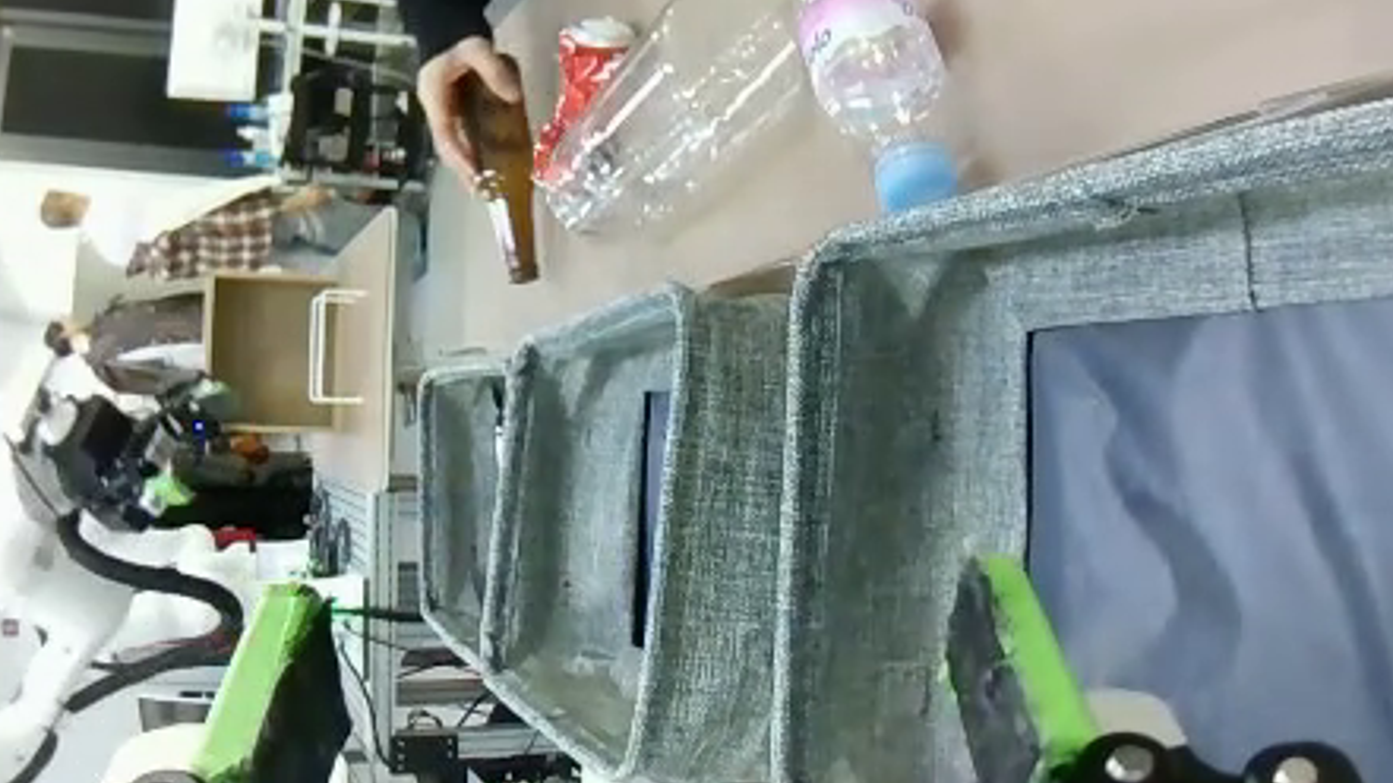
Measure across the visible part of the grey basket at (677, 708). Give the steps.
Real size ≈ 21.8 cm
Edge pixels: (627, 773), (647, 294)
Size in pixels = √((647 - 627)² + (773 - 294)²) = 479 px
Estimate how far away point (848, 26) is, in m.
0.45
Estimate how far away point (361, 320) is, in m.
2.46
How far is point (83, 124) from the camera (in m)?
5.35
